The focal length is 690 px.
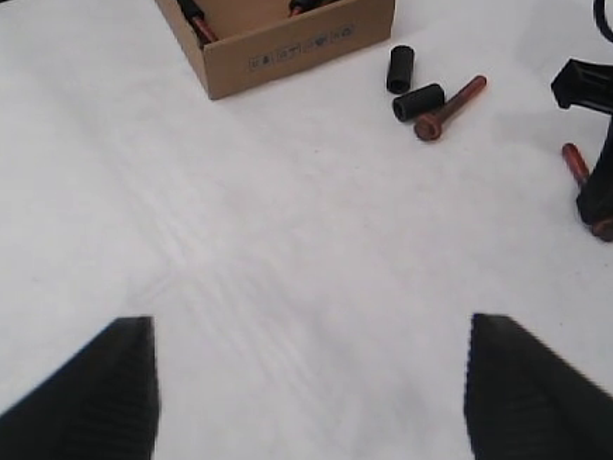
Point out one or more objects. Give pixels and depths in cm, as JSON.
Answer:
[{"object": "box", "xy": [291, 52], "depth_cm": 49.4}]

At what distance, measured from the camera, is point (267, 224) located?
0.45 meters

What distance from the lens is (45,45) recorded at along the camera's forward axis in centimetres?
53.3

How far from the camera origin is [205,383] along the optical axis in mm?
396

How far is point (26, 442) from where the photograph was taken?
8.0 cm

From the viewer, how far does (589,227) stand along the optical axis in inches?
17.51

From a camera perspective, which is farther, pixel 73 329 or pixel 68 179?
pixel 68 179

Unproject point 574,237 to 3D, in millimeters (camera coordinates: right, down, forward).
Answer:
(169, 4, 442)

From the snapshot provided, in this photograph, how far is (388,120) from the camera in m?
0.49

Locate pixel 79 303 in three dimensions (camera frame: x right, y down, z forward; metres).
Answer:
(-0.136, 0.043, 0.421)

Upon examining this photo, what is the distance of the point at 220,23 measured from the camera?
54.2 cm

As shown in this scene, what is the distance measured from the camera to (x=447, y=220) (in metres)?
0.45

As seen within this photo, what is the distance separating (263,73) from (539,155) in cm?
20.2

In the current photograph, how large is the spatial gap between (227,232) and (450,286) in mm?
144

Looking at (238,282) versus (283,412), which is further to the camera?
(238,282)

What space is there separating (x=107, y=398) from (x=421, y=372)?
32.3cm

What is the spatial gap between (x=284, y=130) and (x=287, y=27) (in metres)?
0.07

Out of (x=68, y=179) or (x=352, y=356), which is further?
(x=68, y=179)
